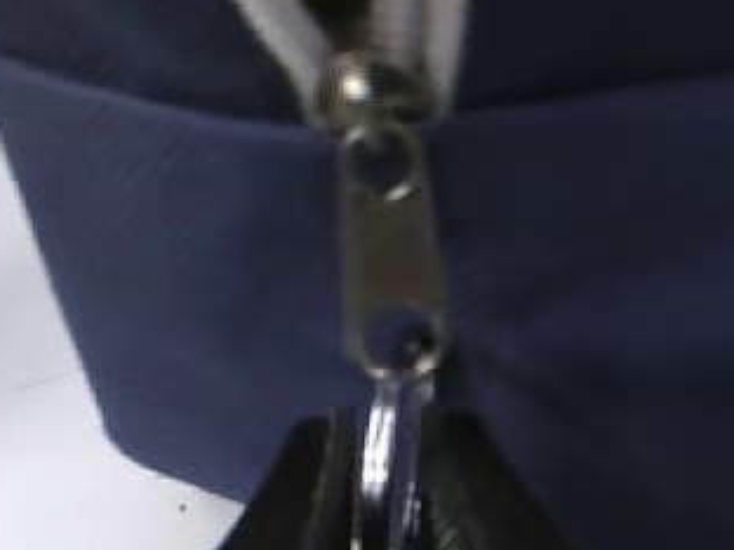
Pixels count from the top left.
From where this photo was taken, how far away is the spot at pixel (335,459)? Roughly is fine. Close to 11 centimetres.
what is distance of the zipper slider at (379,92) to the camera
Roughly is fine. I'd say 9 centimetres.
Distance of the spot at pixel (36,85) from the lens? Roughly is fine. Roughly 11 centimetres.
